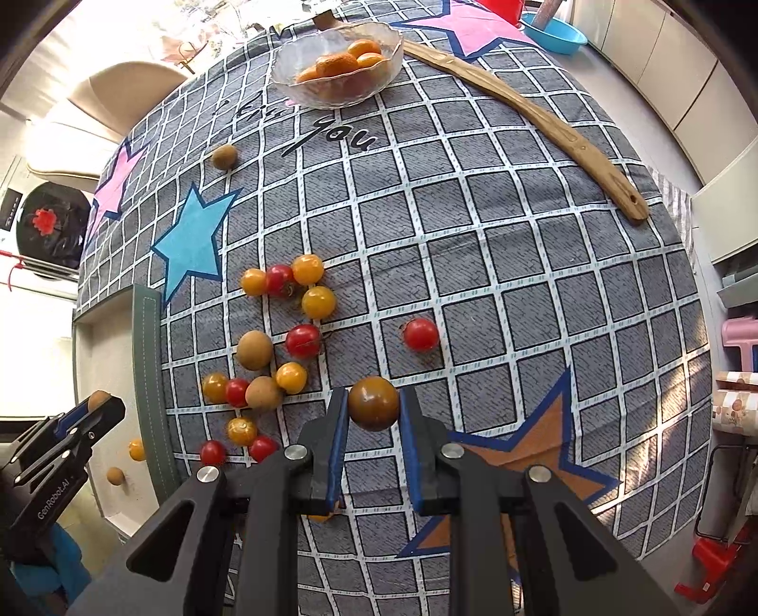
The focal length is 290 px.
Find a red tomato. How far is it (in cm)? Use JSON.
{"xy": [303, 339], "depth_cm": 17.2}
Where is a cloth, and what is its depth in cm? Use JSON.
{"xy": [446, 212], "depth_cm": 18.0}
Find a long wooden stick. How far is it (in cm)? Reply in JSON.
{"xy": [567, 138], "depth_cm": 15.5}
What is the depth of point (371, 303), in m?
0.18
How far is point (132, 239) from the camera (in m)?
0.26
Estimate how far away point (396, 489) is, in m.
0.16
